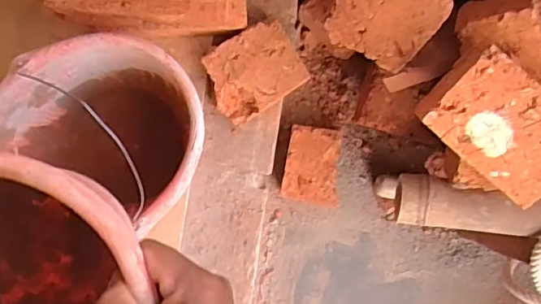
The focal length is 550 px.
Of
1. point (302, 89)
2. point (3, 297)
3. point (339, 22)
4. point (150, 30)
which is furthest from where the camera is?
point (302, 89)

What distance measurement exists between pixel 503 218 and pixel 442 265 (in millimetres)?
191

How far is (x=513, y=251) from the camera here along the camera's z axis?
2.178ft

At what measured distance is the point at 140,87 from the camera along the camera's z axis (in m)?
0.717

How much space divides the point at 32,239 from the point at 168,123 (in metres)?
0.291

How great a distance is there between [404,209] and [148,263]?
14.64 inches

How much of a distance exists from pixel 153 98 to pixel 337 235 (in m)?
0.328

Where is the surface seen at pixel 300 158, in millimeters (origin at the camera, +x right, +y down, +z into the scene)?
(40, 8, 743)

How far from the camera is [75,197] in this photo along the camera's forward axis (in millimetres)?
326

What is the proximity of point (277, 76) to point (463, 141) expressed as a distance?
0.248 meters

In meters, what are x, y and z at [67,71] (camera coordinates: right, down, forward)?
(-0.227, -0.089, 0.612)

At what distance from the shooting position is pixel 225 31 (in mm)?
687

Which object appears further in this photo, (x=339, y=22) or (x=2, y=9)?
(x=2, y=9)

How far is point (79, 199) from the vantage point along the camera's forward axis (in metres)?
0.327

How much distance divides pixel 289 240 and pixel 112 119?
303 mm

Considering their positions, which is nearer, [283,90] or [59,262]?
[59,262]

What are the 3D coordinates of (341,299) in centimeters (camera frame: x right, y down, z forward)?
(10.5, 21.8, 81.0)

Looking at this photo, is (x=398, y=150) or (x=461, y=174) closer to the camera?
(x=461, y=174)

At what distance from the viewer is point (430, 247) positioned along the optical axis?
79.1 cm

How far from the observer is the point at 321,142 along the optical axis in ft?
2.451

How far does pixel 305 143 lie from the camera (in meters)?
0.745

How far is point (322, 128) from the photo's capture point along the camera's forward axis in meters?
0.777

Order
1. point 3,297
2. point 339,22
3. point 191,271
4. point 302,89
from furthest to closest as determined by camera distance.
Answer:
1. point 302,89
2. point 339,22
3. point 3,297
4. point 191,271
